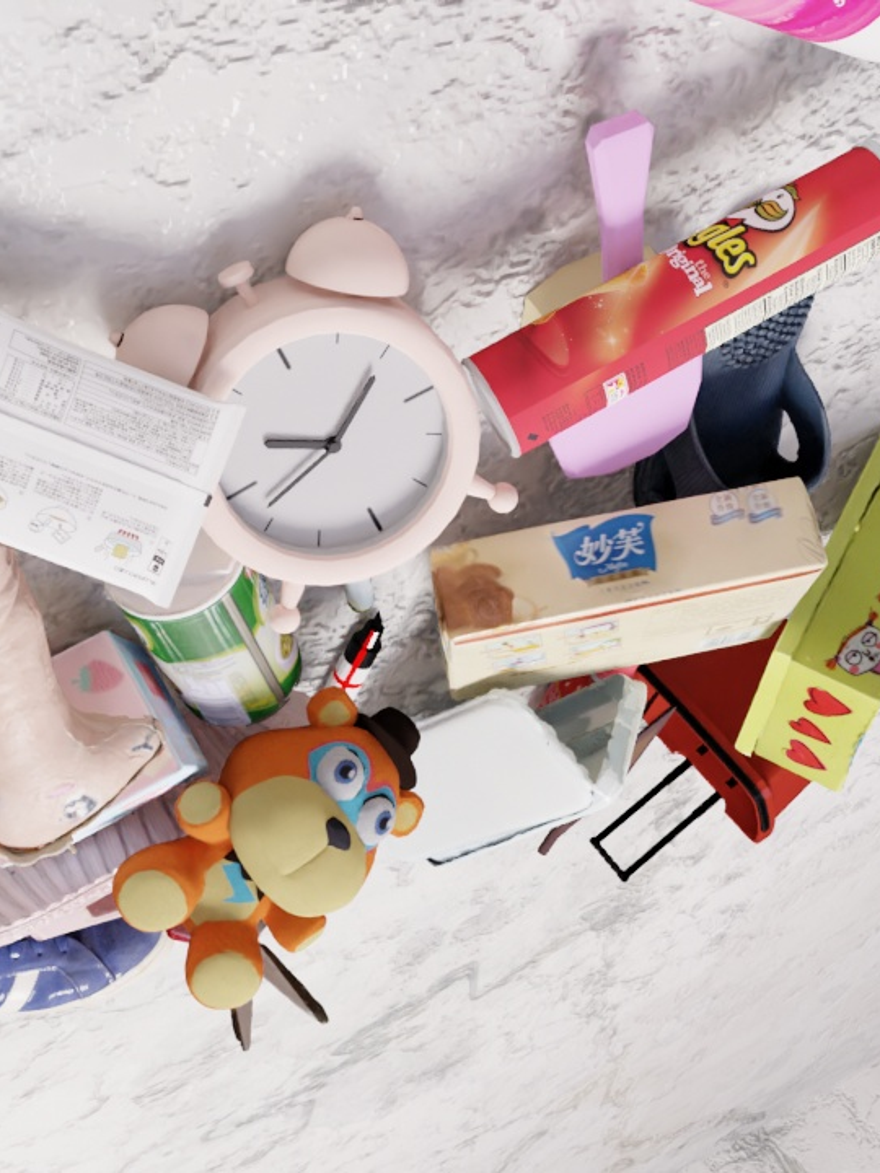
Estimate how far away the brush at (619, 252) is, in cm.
73.0
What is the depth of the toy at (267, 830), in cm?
77.9
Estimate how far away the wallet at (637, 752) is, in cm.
99.5
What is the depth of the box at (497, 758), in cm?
95.0
